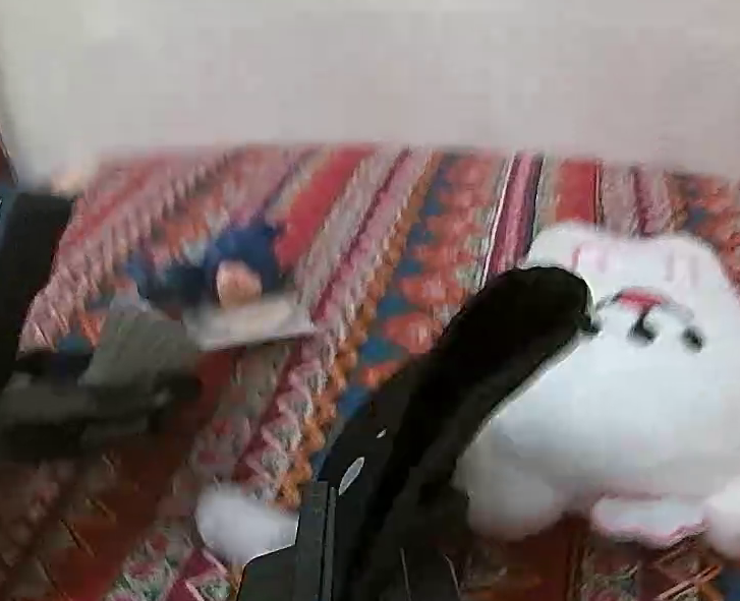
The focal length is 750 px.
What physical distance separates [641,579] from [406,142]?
0.487 metres

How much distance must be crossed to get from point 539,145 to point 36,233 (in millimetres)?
499

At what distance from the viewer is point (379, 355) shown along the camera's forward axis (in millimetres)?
374

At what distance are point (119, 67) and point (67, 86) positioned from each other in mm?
99

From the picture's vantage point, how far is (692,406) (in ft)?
0.742

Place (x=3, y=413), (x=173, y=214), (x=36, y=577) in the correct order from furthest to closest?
(x=173, y=214), (x=36, y=577), (x=3, y=413)

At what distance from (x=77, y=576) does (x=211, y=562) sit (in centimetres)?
7.0

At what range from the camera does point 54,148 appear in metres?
0.817

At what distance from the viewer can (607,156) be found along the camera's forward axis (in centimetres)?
58.2

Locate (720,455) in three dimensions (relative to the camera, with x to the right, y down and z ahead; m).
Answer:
(0.137, 0.058, 0.225)

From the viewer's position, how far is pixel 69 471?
1.073 feet

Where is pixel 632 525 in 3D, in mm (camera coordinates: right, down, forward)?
(104, 87, 232)

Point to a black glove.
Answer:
(463, 386)

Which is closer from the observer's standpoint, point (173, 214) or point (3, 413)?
point (3, 413)

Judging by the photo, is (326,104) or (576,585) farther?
(326,104)

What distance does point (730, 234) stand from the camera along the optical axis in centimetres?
43.5

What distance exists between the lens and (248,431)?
0.340 metres

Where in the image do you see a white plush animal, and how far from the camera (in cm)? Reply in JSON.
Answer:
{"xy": [646, 407], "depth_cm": 22.8}

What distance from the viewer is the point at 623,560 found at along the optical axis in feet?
0.859
